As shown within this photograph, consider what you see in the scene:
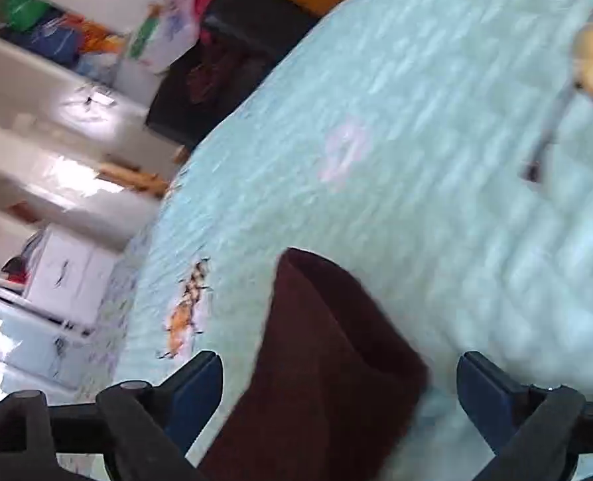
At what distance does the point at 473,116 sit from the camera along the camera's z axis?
16.9 centimetres

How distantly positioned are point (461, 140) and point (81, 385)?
1335 mm

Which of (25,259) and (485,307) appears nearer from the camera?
(485,307)

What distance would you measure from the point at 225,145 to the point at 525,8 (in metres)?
0.436

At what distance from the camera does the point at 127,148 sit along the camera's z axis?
293.0 centimetres

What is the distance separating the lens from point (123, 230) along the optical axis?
3.443 meters

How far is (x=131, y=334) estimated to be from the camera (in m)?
0.687

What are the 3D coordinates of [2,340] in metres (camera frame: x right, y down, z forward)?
(-1.393, 0.462, 2.005)

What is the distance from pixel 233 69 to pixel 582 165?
1.438 metres

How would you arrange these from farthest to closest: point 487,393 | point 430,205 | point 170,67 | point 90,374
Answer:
point 170,67 → point 90,374 → point 430,205 → point 487,393

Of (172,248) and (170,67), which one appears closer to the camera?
(172,248)

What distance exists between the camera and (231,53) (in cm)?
141.8

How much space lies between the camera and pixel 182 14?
1575mm

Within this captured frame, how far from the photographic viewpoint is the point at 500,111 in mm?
157

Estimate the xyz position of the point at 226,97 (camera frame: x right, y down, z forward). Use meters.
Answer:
(-0.222, -0.443, 1.483)

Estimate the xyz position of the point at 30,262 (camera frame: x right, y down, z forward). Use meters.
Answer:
(-1.300, 0.104, 2.159)

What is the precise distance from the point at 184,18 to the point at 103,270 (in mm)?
1266

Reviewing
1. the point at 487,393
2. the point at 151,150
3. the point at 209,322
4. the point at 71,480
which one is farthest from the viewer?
the point at 151,150

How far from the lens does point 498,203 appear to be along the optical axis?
144 mm

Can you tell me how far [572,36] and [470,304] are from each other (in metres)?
0.095

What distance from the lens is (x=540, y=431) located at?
71 millimetres

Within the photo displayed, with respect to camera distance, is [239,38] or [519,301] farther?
[239,38]

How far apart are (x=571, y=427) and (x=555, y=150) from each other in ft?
0.283
